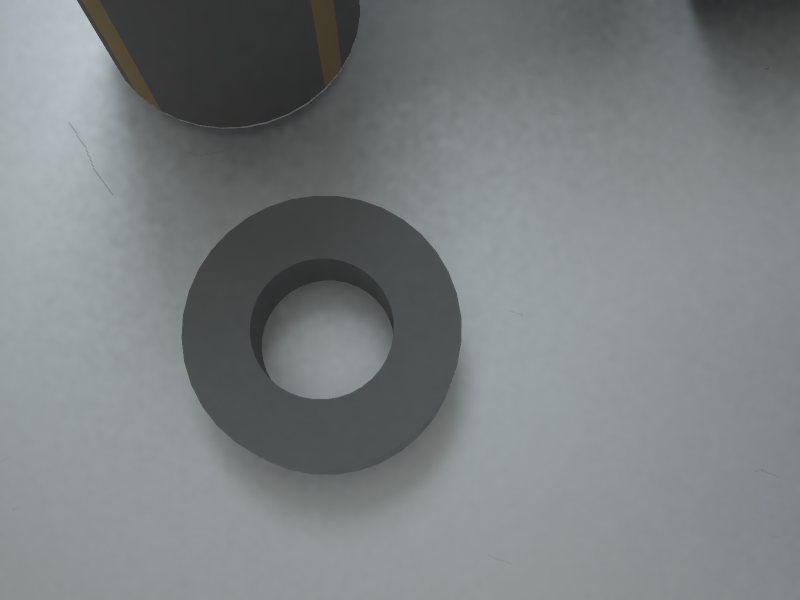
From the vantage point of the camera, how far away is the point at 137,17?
7.43 inches

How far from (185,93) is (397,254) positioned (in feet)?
0.20

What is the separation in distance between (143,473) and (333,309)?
5.9 cm

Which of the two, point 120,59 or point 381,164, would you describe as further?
point 381,164

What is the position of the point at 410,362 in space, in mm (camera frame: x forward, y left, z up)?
(208, -2, -14)

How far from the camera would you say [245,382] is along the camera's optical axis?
20.7cm

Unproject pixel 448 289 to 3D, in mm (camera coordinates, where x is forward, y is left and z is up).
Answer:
(212, -11, 2)

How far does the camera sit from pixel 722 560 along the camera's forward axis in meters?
0.22

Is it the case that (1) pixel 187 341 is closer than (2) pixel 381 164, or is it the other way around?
(1) pixel 187 341

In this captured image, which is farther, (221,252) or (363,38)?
(363,38)

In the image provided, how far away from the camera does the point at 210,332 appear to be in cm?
21.0

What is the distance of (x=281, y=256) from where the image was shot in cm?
21.4

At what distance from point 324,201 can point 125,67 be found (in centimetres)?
5.7

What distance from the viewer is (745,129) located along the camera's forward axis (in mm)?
242

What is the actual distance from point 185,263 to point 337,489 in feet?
0.22

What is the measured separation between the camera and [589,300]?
0.23 m

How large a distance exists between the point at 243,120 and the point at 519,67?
0.239 ft

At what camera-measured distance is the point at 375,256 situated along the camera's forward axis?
21.4 centimetres

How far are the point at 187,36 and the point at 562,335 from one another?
0.11 m

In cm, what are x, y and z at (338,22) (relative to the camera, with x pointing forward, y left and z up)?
(22.1, 1.4, 6.5)

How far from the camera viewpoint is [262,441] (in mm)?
204
